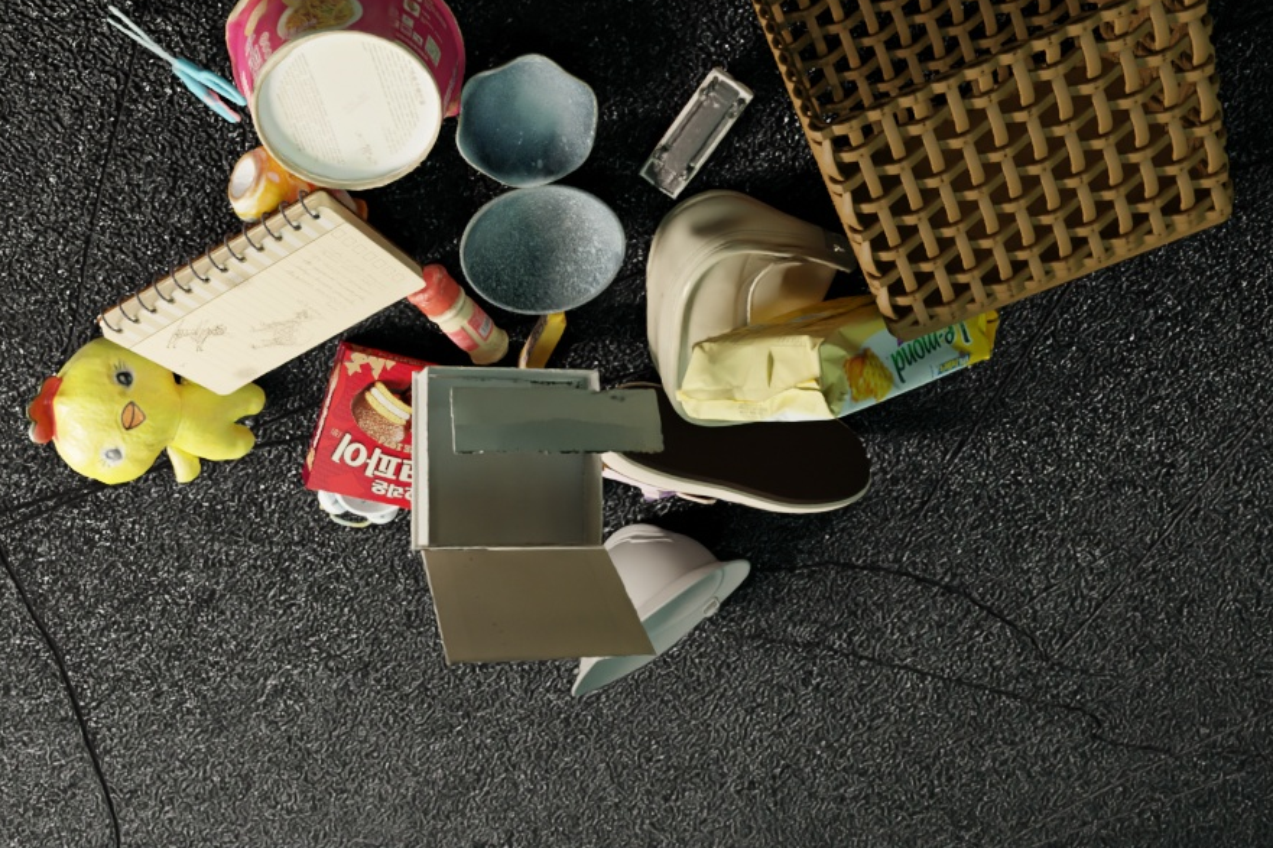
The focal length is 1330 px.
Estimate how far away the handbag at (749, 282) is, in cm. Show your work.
Opposite edges: (662, 388), (842, 239)
True span ≈ 20.7 cm
Apparent span = √((842 - 662)² + (388 - 239)²) = 234 px
Depth = focal length × true span / apparent span = 1330 × 20.7 / 234 = 117.7 cm
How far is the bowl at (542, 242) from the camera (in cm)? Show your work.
Opposite edges: (459, 247), (626, 247)
True span ≈ 14.0 cm
Apparent span = 626 - 459 = 167 px
Depth = focal length × true span / apparent span = 1330 × 14.0 / 167 = 111.5 cm
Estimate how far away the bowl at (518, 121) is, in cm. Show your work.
Opposite edges: (457, 120), (598, 120)
True span ≈ 10.9 cm
Apparent span = 598 - 457 = 141 px
Depth = focal length × true span / apparent span = 1330 × 10.9 / 141 = 102.8 cm
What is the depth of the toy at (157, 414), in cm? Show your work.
Opposite edges: (40, 389), (249, 452)
True span ≈ 19.6 cm
Apparent span = √((249 - 40)² + (452 - 389)²) = 218 px
Depth = focal length × true span / apparent span = 1330 × 19.6 / 218 = 119.6 cm
